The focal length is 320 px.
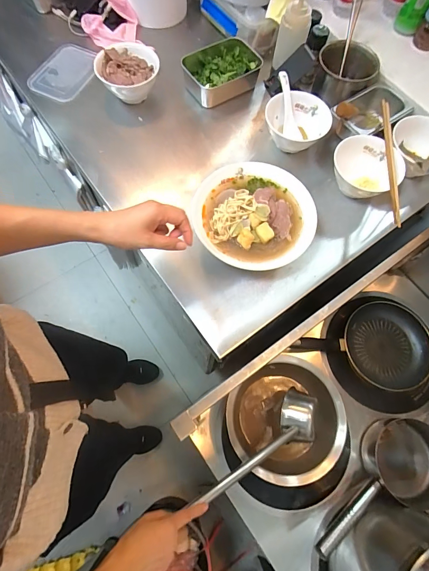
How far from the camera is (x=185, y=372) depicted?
1230 millimetres

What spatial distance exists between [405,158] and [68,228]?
686 mm

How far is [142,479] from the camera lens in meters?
1.174

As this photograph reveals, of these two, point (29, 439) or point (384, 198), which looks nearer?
point (29, 439)

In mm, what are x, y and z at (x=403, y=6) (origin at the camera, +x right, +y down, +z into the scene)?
(496, -735, 844)

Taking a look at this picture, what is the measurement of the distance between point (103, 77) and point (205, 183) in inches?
14.63

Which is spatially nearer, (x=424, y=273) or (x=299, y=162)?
(x=299, y=162)

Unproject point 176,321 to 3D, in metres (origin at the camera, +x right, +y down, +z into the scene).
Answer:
(-0.154, 0.143, 1.288)

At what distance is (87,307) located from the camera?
141.3 centimetres

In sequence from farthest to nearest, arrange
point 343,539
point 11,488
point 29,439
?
1. point 343,539
2. point 29,439
3. point 11,488

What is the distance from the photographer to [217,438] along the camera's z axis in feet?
3.284

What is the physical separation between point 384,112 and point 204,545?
118.3cm

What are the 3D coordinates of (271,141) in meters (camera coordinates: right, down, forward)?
(0.141, -0.355, 0.793)

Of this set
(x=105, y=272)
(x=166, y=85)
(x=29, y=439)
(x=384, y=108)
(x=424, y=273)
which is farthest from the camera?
(x=105, y=272)

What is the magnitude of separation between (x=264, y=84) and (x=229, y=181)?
0.334 m

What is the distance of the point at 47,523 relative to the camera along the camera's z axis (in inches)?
14.70

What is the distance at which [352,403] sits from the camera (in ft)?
2.873

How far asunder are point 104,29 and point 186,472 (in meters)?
1.408

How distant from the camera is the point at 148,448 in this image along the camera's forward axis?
1.195 m

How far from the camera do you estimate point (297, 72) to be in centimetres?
79.0

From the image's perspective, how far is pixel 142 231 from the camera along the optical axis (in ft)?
1.364

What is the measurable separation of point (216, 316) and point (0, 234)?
555mm

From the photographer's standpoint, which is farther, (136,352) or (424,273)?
(136,352)
